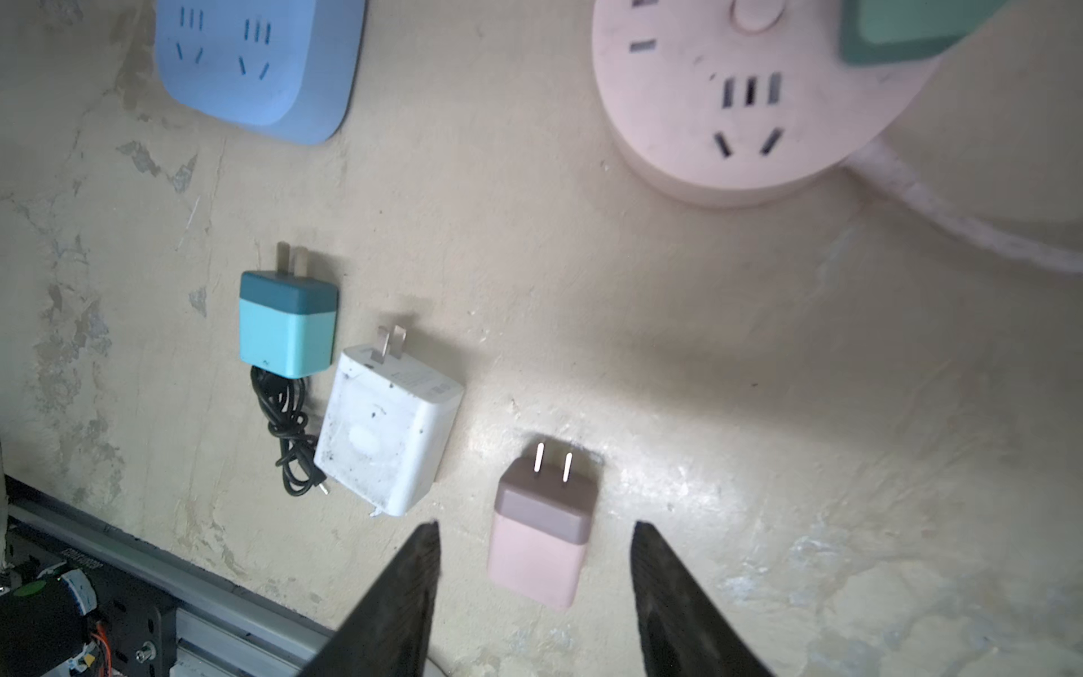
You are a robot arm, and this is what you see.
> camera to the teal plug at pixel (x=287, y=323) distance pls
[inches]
7.3
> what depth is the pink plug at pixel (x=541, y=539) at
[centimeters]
15.9
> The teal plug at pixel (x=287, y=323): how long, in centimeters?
6.8
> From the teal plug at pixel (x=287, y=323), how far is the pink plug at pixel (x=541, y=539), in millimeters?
153
